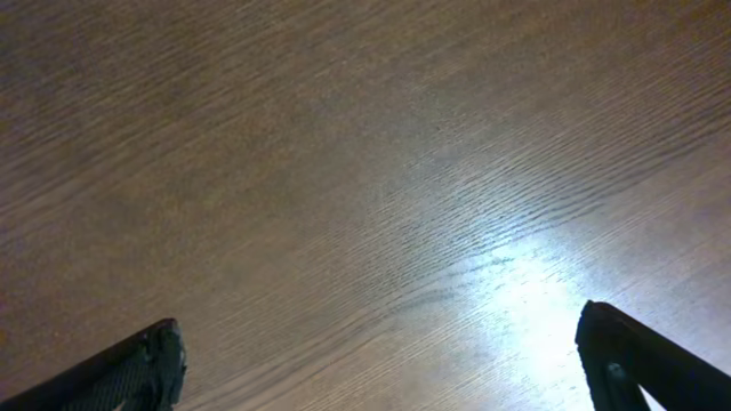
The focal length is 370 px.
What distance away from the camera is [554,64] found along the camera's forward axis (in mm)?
234

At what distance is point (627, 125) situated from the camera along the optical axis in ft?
0.833

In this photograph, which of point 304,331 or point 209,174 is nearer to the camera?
point 209,174

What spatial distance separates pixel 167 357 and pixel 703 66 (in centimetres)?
35.4

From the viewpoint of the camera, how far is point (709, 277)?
30.0 centimetres

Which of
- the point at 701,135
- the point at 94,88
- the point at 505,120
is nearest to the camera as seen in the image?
the point at 94,88

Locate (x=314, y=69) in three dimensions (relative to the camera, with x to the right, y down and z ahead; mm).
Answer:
(-27, -76, 208)

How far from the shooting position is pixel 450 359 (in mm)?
269

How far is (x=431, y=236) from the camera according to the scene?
24.4 centimetres

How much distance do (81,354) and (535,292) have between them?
30.0 centimetres

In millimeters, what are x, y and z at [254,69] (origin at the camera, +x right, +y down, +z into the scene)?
(-59, -74, 202)

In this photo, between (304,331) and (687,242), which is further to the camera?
(687,242)

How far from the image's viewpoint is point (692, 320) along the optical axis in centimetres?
30.7

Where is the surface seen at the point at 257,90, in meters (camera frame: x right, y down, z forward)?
(-0.058, -0.063, 0.205)

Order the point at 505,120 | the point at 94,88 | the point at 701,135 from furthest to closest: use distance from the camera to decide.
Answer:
the point at 701,135, the point at 505,120, the point at 94,88

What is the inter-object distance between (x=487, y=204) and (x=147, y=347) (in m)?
0.215

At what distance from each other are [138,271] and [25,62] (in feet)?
0.393

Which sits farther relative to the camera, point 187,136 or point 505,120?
point 505,120

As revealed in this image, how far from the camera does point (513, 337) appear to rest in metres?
0.275

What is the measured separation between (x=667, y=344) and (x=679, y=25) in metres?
0.278

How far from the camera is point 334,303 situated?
242 millimetres

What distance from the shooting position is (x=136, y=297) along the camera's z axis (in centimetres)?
21.7

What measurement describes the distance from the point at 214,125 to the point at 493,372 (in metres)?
0.261
